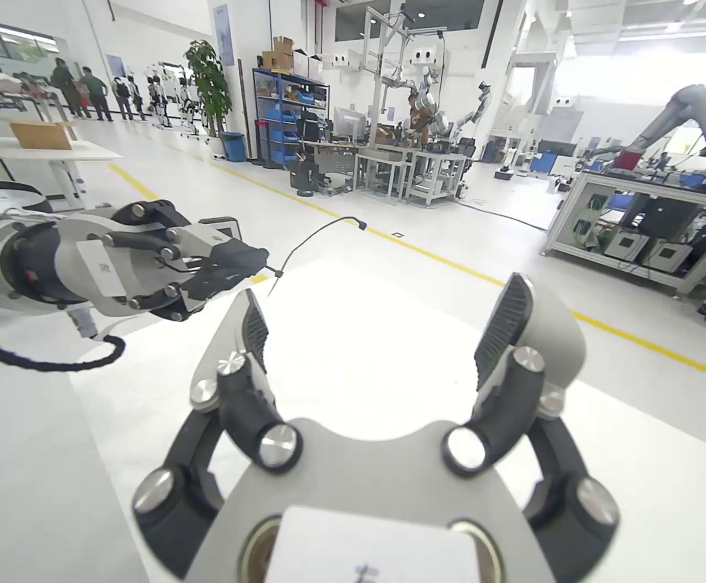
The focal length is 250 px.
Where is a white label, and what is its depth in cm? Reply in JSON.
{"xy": [317, 545], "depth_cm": 4.3}
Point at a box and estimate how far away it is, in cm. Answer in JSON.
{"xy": [315, 61], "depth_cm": 474.1}
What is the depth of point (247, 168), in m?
4.84
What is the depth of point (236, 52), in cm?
426.2
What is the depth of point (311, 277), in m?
0.70
